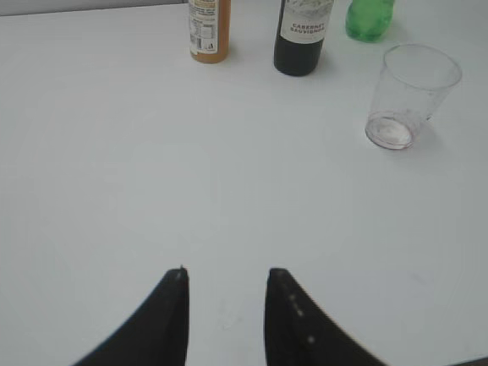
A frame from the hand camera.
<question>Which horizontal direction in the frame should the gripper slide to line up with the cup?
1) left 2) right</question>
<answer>2) right</answer>
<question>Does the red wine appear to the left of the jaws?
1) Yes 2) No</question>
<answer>2) No</answer>
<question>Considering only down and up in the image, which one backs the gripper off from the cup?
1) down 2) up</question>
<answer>1) down</answer>
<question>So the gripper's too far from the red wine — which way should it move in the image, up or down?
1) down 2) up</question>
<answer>2) up</answer>
